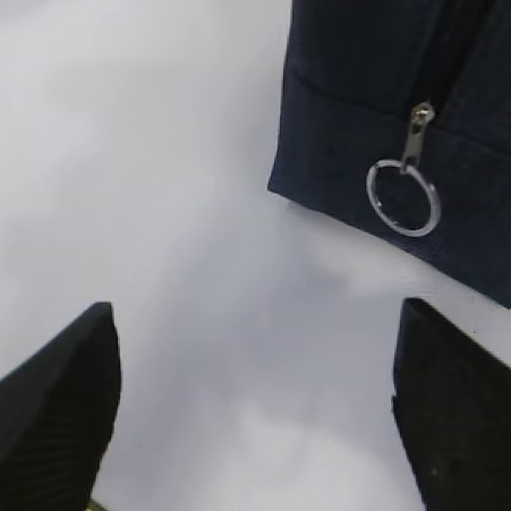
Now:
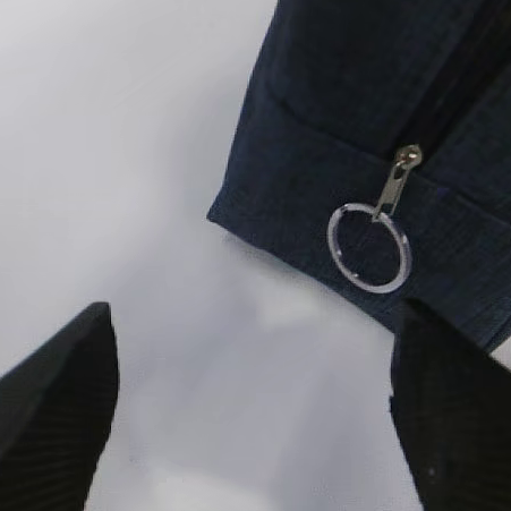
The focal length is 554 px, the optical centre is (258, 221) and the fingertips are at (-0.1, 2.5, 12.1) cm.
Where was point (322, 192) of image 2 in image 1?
[355, 154]
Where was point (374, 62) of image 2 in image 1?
[376, 37]
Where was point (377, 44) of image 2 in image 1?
[375, 21]
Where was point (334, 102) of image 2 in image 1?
[350, 75]
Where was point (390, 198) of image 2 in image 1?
[413, 152]
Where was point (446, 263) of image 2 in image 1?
[476, 203]
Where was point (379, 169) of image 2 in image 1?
[398, 127]
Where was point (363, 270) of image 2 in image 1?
[404, 217]
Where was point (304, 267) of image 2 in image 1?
[355, 223]
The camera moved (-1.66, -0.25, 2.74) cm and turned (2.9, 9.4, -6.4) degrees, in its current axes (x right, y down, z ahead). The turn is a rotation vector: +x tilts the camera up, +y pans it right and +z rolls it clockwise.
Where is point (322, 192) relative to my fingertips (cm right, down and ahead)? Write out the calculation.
Same point in image 1: (355, 154)
Lens distortion: small
With the camera's turn undone = (355, 154) rotated by (-2.9, -9.4, 6.4) degrees = (268, 189)
Parallax in x = 268 − 322 = -54 px
Pixels from centre = 268 − 258 = 10 px
Depth = (focal length × move right − pixels from centre × move ahead) ÷ parallax = (554 × (-1.66) − 10 × 2.74) ÷ (-54) = (-919.64 − 27.4) ÷ (-54) = -947.04 ÷ (-54) = 17.5 cm
Right of the camera = (x − centre x) × depth ÷ focal length = (322 − 258) × 17.5 ÷ 554 = 2.0 cm
Down from the camera = (y − centre y) × depth ÷ focal length = (192 − 221) × 17.5 ÷ 554 = -0.9 cm
From the fingertips = (right, down, depth) − fingertips = (2.0, -0.9, 17.5) − (-0.1, 2.5, 12.1) = (2.1, -3.4, 5.4) cm
Between the fingers? no
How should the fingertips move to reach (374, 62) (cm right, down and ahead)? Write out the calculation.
Same point in image 1: (376, 37)
Lens distortion: small
With the camera's turn undone = (376, 37) rotated by (-2.9, -9.4, 6.4) degrees = (300, 80)
Parallax in x = 300 − 374 = -74 px
Pixels from centre = 300 − 258 = 42 px
Depth = (focal length × move right − pixels from centre × move ahead) ÷ parallax = (554 × (-1.66) − 42 × 2.74) ÷ (-74) = (-919.64 − 115.08) ÷ (-74) = -1034.72 ÷ (-74) = 14.0 cm
Right of the camera = (x − centre x) × depth ÷ focal length = (374 − 258) × 14.0 ÷ 554 = 2.9 cm
Down from the camera = (y − centre y) × depth ÷ focal length = (62 − 221) × 14.0 ÷ 554 = -4.0 cm
From the fingertips = (right, down, depth) − fingertips = (2.9, -4.0, 14.0) − (-0.1, 2.5, 12.1) = (3.0, -6.5, 1.9) cm
Between the fingers? no
